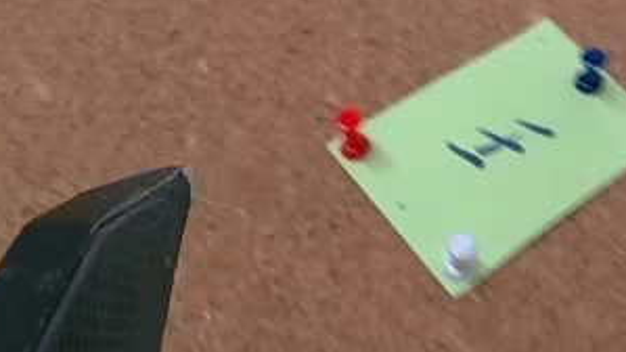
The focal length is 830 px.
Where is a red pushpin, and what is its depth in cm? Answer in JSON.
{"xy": [350, 133], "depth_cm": 20.3}
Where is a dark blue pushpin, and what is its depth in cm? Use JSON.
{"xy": [591, 72], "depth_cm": 21.7}
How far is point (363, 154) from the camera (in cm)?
20.4
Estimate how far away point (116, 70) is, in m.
0.215
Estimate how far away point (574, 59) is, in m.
0.227
